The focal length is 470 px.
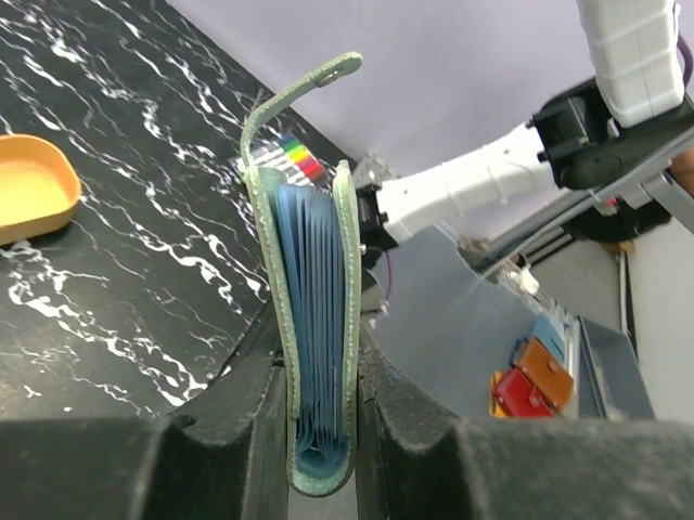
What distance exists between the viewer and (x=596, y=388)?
90.16 inches

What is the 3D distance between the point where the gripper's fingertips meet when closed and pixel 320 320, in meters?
0.045

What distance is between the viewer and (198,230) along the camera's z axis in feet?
1.963

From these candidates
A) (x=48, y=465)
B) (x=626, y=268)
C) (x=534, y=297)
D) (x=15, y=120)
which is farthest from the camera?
(x=626, y=268)

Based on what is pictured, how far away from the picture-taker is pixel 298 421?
10.7 cm

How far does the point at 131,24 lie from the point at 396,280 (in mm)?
571

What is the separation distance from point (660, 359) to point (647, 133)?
2.704 metres

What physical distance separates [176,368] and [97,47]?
0.472 m

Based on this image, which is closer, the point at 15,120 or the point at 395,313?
the point at 15,120

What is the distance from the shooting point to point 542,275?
108.30 inches

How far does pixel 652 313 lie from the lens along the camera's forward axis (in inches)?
112.86

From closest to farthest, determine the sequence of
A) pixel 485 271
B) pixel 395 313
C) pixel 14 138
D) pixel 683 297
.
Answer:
pixel 14 138, pixel 395 313, pixel 485 271, pixel 683 297

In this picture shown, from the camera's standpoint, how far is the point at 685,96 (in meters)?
0.436

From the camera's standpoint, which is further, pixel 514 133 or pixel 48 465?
pixel 514 133

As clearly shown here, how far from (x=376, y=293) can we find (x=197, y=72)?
448 mm

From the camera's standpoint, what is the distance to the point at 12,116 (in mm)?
526

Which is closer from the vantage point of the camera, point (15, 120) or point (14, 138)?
point (14, 138)

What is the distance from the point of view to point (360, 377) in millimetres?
98

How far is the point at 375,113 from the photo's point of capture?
2.688ft

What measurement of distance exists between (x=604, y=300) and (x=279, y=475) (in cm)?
338.9

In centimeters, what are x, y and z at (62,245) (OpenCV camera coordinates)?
(-30.7, -1.6, 49.1)

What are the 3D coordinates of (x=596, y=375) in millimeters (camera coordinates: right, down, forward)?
(1252, 580, 2374)

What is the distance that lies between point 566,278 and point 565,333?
6.931 feet

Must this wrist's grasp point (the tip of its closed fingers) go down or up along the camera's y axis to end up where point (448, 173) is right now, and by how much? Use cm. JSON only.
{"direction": "up", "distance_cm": 11.8}

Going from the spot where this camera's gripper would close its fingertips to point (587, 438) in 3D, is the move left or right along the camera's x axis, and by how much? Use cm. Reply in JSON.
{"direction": "right", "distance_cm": 2.4}

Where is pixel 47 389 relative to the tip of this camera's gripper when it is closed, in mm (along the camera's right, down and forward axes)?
(-272, 102, 273)

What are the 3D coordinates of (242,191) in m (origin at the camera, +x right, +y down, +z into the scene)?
(-0.151, -0.099, 0.671)
